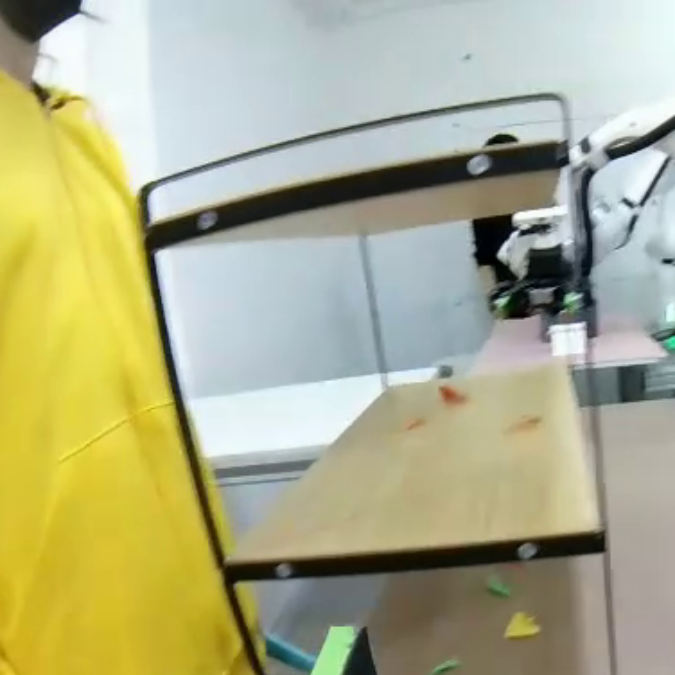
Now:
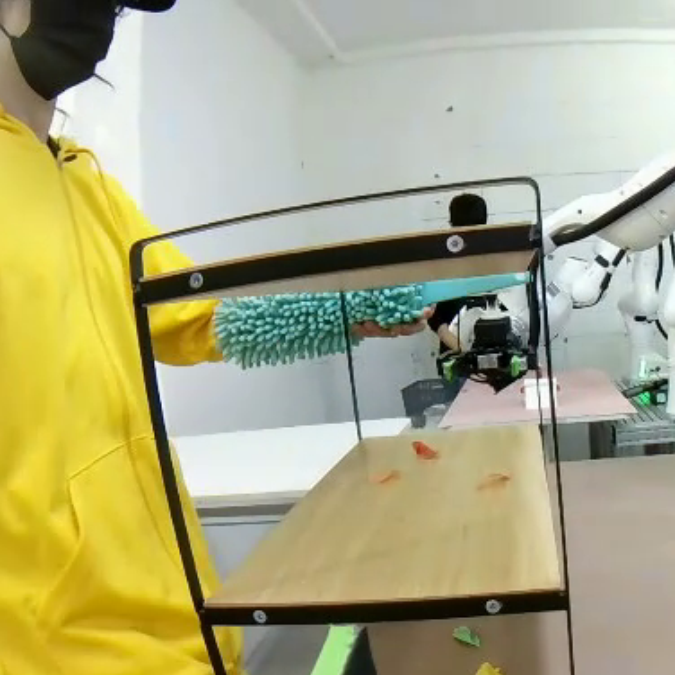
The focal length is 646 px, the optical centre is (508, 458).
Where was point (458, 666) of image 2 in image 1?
[490, 617]
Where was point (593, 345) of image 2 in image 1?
[618, 291]
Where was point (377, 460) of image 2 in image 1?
[404, 407]
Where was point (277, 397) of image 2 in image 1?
[302, 351]
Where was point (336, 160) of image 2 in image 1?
[353, 112]
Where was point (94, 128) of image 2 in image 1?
[103, 93]
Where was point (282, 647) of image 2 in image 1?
[313, 601]
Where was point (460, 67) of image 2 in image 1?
[474, 13]
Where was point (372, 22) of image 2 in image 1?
out of view
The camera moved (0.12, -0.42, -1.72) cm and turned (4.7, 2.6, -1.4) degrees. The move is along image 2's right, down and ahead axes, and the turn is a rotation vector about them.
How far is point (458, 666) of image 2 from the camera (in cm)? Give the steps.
Match in image 1: (490, 617)
Lens distortion: too large to triangulate
Depth ≈ 53.9 cm
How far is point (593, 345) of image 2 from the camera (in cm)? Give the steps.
Match in image 1: (618, 291)
Lens distortion: small
Corrected for the turn = (618, 291) rotated by (-4.7, -2.6, 1.4) degrees = (590, 350)
Shift in y = 350 − 345 = 5 px, too small to triangulate
Depth ≈ 351.9 cm
